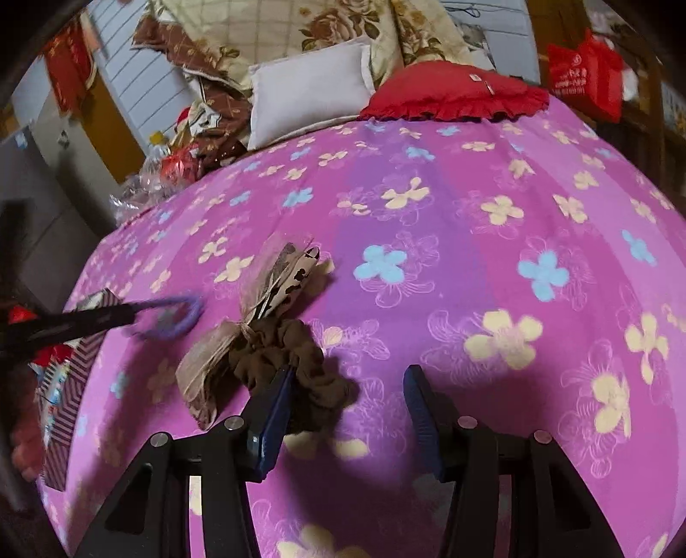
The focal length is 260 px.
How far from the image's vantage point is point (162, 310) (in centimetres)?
24.3

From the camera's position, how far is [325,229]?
0.748ft

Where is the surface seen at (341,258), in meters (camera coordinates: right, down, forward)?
(-0.003, -0.035, 0.198)

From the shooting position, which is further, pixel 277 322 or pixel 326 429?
pixel 277 322

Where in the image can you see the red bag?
[585,77]

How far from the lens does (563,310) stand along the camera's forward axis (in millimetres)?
117

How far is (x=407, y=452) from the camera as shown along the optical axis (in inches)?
4.19

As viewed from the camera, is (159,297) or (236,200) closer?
(159,297)

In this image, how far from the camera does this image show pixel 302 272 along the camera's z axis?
16.9cm

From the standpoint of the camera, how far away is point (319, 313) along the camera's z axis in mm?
172

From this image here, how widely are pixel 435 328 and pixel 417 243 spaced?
2.85 inches

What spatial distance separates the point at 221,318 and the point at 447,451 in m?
0.191

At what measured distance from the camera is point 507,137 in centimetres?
25.0

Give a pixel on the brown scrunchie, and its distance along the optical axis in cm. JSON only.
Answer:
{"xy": [299, 356], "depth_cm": 12.4}

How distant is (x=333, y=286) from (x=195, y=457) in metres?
0.139

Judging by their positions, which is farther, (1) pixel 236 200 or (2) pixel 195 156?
(2) pixel 195 156

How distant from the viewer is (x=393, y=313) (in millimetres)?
155

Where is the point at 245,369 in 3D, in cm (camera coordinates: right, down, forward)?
(-5.2, 3.4, 12.7)

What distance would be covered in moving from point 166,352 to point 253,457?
18.8 cm
